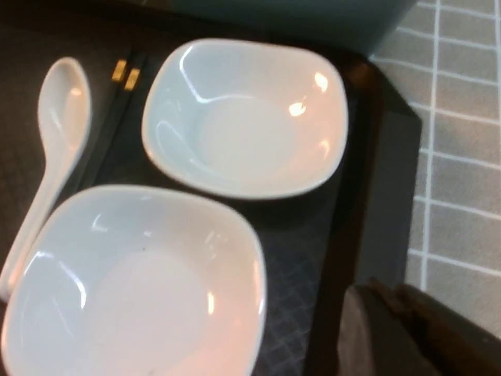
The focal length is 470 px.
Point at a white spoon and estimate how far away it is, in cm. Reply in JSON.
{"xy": [57, 136], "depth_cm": 33.4}
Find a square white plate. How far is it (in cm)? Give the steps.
Location: (135, 292)
Edge pixels: (20, 280), (265, 280)
Apparent size = 265 - 20 = 245 px
Actual size: about 13.0 cm
Distance from the camera = focal length * actual size / apparent size = 470 * 13.0 / 245 = 24.9 cm
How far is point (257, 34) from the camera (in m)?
0.38
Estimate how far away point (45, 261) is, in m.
0.26
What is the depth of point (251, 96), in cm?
35.4
